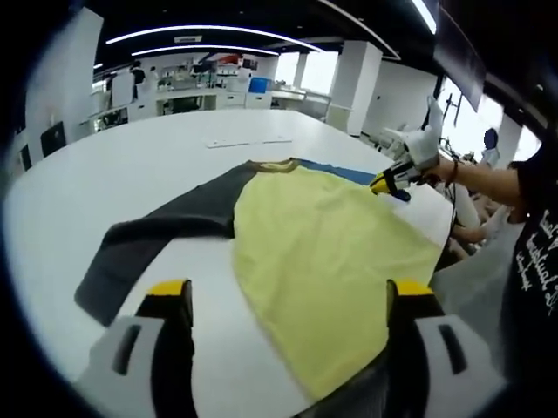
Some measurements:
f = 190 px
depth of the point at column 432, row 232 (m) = 0.351
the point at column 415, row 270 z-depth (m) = 0.249
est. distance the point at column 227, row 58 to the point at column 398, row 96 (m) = 5.882
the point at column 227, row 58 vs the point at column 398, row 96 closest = point at column 398, row 96
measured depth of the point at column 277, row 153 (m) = 0.517
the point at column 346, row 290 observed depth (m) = 0.212
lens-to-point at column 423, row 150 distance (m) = 0.278
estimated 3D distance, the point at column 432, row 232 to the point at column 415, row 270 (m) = 0.180
